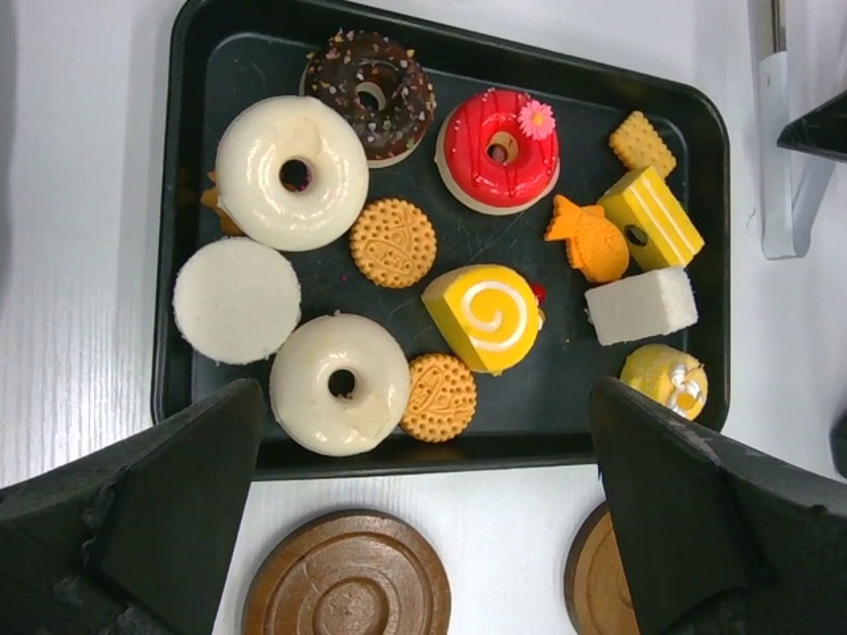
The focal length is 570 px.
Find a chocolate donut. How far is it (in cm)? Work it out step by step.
Pixel: (363, 65)
Endpoints: (328, 41), (420, 138)
Span in the image = √((420 − 328)² + (138 − 41)²) = 134 px
True span ≈ 6.4 cm
Distance = focal length × true span ÷ span in the image = 570 × 6.4 ÷ 134 = 27.2 cm
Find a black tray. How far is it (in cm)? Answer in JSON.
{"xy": [242, 45], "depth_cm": 29.3}
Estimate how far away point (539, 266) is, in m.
0.352
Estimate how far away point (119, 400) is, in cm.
26.9
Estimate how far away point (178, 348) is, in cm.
26.4
